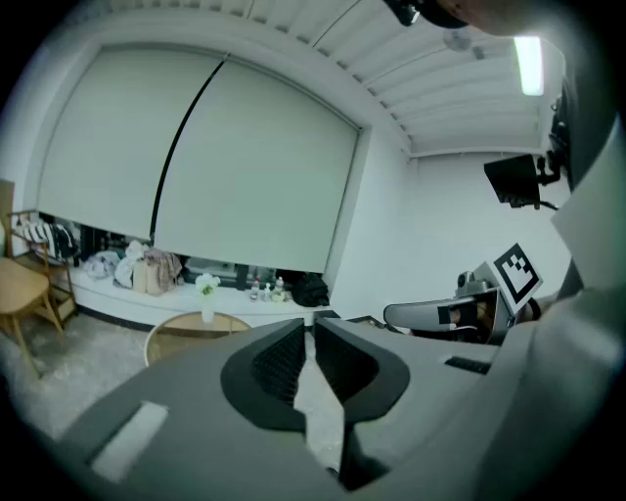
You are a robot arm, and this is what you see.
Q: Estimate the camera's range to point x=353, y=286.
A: 180 cm
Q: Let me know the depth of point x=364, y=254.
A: 179 cm
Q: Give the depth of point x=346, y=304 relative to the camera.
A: 181 cm
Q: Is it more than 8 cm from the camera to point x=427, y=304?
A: yes
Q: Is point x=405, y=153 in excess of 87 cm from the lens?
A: yes
